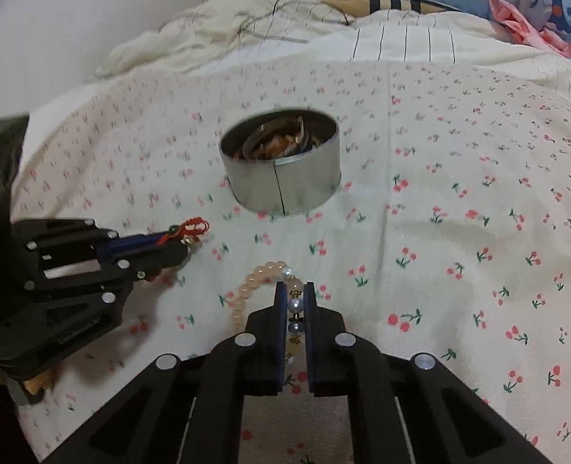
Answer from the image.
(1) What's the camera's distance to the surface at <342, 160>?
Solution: 221 mm.
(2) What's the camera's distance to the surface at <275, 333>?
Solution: 85 mm.
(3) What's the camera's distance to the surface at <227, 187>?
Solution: 228 mm.
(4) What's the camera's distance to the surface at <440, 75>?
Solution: 281 mm.
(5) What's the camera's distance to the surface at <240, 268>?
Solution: 167 mm.
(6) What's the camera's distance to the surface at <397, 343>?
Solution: 114 mm.
